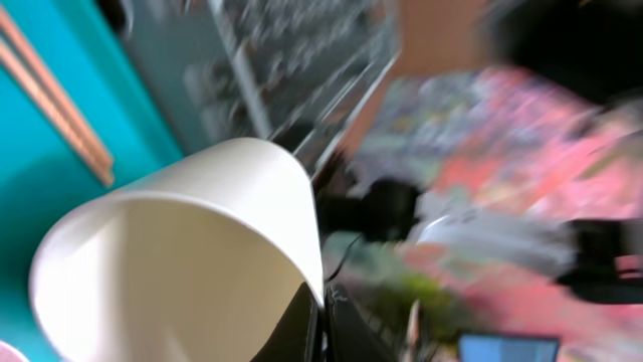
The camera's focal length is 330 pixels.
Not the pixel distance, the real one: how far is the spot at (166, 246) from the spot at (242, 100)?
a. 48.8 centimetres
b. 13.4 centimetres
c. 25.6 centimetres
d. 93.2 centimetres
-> b. 13.4 centimetres
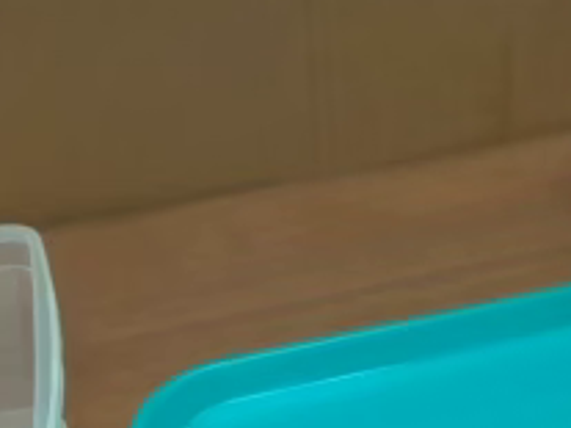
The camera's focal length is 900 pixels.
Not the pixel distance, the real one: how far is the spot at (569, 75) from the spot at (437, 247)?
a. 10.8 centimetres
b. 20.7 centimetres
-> b. 20.7 centimetres
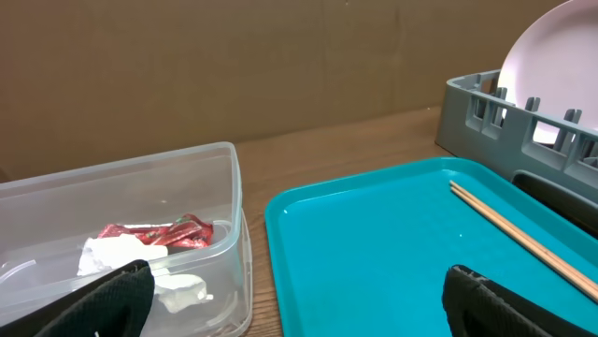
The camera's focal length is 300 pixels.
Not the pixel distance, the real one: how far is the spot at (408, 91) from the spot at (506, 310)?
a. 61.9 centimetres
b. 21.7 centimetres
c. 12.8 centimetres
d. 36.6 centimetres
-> a. 61.9 centimetres
